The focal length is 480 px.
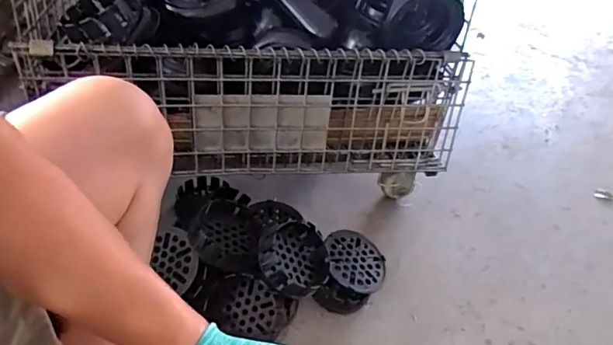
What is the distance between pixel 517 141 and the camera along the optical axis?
137.0 cm

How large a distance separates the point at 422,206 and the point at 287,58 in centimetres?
50.3

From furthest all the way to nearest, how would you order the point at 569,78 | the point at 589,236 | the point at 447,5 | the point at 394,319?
1. the point at 569,78
2. the point at 589,236
3. the point at 394,319
4. the point at 447,5

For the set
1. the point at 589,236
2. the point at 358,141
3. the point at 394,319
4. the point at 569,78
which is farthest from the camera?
the point at 569,78

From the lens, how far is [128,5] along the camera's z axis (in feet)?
2.568

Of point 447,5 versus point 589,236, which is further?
point 589,236

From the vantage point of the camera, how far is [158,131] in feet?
1.621

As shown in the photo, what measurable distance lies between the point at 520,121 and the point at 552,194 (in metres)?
0.330

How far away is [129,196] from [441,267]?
2.295ft

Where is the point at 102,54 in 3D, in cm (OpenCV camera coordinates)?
(-32.6, -18.7, 75.8)

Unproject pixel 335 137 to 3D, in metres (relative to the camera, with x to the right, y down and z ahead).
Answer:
(0.058, -0.069, 0.954)

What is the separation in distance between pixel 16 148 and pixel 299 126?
57.6 centimetres

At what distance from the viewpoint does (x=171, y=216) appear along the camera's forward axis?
1.026 m

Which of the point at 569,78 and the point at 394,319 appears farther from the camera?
the point at 569,78

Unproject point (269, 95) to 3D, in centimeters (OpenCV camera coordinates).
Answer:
(-6.5, -13.7, 84.1)

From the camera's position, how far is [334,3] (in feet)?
2.951

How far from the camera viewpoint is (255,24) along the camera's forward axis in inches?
34.94

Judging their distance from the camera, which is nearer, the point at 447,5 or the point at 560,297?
the point at 447,5

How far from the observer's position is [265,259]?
2.617 ft

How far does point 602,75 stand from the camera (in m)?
1.754

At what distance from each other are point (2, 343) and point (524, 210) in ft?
3.507

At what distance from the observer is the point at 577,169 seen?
1.250m

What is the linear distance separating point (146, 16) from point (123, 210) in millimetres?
460
